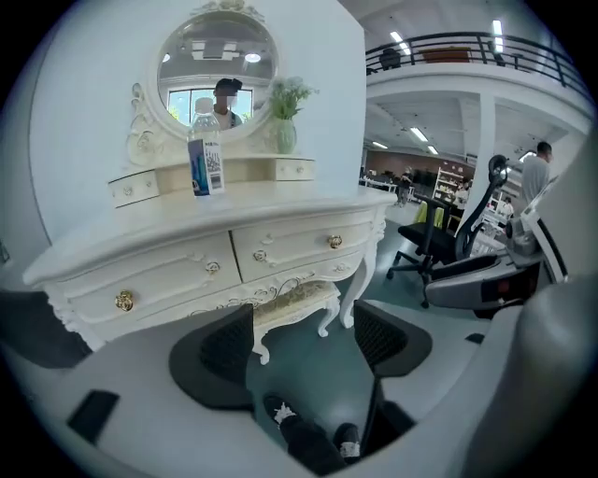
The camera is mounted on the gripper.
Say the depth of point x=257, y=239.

23.7 centimetres

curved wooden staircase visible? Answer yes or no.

no

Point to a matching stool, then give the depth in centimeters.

x=297, y=297, 45.6 centimetres

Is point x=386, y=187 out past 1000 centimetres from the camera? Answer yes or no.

no

